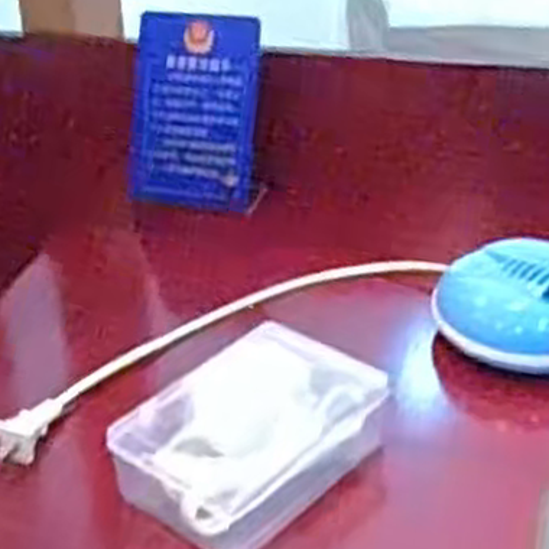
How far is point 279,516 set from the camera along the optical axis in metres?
0.566

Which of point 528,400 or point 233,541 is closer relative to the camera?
point 233,541

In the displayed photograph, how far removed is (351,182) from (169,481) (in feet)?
1.287

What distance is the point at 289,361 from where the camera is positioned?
62.5cm

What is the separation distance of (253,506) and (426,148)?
0.430 m

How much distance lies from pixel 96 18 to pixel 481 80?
0.345m

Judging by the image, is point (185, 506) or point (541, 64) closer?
point (185, 506)

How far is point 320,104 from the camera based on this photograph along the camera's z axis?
865 millimetres

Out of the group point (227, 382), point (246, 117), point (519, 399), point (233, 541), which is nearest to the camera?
point (233, 541)

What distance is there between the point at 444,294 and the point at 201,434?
0.626 feet

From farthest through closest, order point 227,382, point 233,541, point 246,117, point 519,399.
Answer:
1. point 246,117
2. point 519,399
3. point 227,382
4. point 233,541

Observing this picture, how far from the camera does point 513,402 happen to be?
70.2 centimetres

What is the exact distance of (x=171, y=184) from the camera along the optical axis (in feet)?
2.797

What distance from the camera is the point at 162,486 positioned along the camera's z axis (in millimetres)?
556

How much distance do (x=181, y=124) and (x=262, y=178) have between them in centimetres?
7.9

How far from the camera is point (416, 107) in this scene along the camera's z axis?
880mm

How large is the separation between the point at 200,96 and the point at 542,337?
1.092ft

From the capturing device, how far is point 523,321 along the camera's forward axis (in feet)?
2.192

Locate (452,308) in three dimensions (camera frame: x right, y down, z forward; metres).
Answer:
(0.112, 0.021, 0.691)

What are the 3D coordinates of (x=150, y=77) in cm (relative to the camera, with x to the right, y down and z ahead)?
(-9.7, -15.4, 83.9)

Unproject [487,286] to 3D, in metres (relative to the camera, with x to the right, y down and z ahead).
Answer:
(0.132, 0.007, 0.680)

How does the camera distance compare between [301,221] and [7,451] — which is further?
[301,221]

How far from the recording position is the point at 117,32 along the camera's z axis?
38.38 inches
